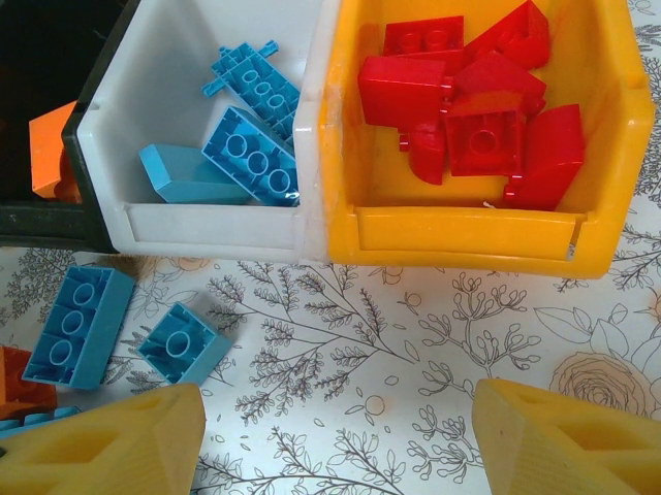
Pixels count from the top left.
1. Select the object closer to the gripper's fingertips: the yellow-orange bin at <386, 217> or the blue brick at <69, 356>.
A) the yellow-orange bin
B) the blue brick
A) the yellow-orange bin
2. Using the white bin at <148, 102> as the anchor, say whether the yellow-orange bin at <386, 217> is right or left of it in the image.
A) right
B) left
A) right
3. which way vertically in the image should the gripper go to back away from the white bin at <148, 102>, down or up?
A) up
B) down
B) down
